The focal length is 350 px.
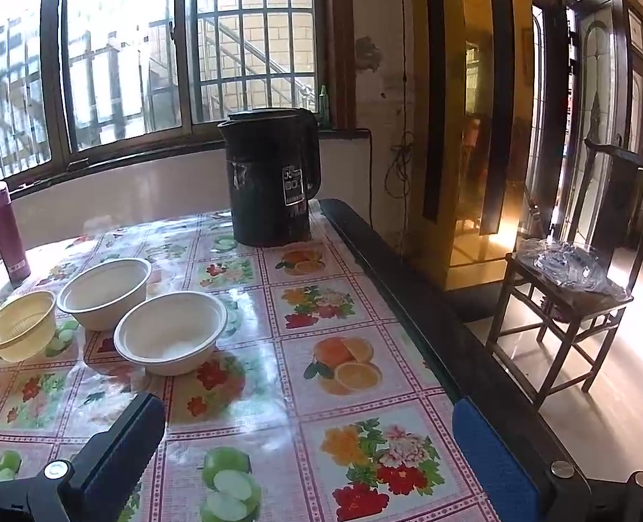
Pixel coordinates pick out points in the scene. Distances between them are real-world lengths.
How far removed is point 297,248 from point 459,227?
1.046 m

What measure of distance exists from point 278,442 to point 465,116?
135.0cm

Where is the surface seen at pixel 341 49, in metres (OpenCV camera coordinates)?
(0.093, -0.917, 1.299)

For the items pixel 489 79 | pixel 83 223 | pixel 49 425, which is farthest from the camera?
pixel 83 223

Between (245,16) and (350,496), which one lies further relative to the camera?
(245,16)

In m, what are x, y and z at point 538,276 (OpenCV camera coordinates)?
(0.799, 0.039, 1.099)

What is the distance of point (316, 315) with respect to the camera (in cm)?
43.8

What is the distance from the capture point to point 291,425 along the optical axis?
28.3 cm

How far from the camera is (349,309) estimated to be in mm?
448

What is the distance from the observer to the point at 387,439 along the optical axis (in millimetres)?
266

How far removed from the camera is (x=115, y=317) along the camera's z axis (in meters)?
0.391

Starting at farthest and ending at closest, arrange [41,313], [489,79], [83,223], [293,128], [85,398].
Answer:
[83,223] → [489,79] → [293,128] → [41,313] → [85,398]

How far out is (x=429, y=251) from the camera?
1.634 m

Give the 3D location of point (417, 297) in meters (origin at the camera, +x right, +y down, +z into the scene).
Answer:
(0.132, 0.048, 0.464)

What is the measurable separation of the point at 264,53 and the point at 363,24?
49.3 cm

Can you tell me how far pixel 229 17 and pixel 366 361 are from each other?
1.661 metres

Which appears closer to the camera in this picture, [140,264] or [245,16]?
[140,264]

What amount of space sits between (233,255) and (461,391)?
44.3 centimetres

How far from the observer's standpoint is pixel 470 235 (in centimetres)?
146.8

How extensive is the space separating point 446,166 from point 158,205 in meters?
1.238

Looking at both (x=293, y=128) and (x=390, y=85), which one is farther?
(x=390, y=85)

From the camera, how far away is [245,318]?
1.429 feet

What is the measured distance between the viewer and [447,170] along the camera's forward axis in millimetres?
1390
